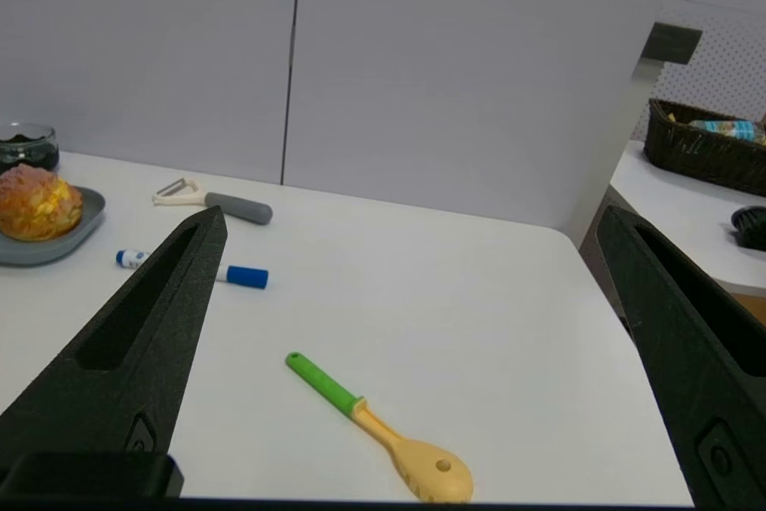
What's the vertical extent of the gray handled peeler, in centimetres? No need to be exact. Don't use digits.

Two centimetres

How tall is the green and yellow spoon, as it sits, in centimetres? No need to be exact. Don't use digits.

Two centimetres

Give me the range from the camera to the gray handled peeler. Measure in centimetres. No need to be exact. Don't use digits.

Fifty-seven centimetres

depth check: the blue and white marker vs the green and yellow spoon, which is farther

The blue and white marker

